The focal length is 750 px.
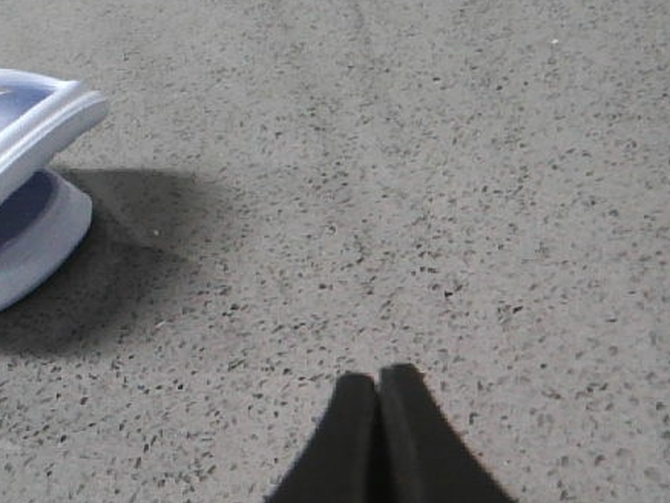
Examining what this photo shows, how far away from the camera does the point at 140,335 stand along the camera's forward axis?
0.877 feet

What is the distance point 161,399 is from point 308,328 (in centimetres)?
5.1

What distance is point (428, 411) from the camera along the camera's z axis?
0.324 ft

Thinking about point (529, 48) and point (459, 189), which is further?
point (529, 48)

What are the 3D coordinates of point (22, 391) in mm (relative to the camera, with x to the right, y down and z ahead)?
(-106, 48, 267)

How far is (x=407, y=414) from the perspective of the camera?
0.098 m

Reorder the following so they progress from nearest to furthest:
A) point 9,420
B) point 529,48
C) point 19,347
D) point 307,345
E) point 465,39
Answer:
point 307,345 → point 9,420 → point 19,347 → point 529,48 → point 465,39

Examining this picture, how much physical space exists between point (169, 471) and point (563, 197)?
150 mm

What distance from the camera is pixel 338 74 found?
0.353 metres

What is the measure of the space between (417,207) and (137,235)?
0.390 feet

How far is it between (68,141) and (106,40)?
23.9 cm

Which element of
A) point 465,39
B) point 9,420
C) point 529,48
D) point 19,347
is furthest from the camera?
point 465,39

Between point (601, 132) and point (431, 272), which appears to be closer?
point (431, 272)

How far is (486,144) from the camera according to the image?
0.914ft

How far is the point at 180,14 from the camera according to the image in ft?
1.518

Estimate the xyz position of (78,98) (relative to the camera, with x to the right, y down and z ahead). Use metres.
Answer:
(-0.086, -0.052, 0.259)

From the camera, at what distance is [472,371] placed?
0.689 feet

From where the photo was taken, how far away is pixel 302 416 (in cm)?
21.9

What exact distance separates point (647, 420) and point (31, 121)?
0.655ft

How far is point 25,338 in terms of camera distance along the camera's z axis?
0.287m

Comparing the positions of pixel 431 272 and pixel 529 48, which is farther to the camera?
pixel 529 48

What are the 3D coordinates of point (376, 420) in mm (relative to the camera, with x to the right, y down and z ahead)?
(5, 22, 97)

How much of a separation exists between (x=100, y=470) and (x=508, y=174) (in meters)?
0.163
